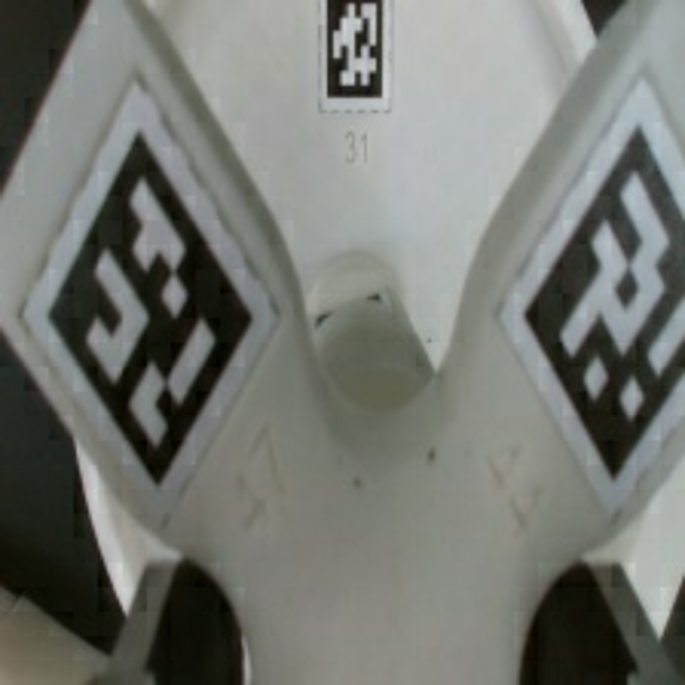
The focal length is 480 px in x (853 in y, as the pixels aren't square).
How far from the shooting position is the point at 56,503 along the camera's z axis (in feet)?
0.630

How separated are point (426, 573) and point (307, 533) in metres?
0.018

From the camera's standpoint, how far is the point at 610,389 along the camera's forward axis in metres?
0.065

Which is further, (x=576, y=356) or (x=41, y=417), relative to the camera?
(x=41, y=417)

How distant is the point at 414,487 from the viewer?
0.228ft

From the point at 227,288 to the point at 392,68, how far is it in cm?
12.9

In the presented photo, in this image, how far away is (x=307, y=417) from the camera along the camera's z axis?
0.067 metres

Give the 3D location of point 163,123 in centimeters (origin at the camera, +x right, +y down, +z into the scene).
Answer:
(-2.2, -1.4, 5.8)

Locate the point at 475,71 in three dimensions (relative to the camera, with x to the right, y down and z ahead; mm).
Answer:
(47, -55, 177)

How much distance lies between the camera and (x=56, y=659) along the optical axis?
18.1 cm

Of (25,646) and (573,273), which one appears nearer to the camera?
(573,273)

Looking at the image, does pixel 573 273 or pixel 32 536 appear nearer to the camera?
pixel 573 273

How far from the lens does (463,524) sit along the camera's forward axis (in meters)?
0.071

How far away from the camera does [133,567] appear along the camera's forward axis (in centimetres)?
18.2

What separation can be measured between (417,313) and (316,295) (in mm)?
40

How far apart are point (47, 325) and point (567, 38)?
0.539ft

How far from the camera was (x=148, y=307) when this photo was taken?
6.2 cm

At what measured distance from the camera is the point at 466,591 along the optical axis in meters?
0.073

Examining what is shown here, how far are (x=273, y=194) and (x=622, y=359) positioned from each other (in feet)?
0.447

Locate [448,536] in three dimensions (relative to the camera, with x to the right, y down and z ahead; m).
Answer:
(0.015, 0.017, 0.071)
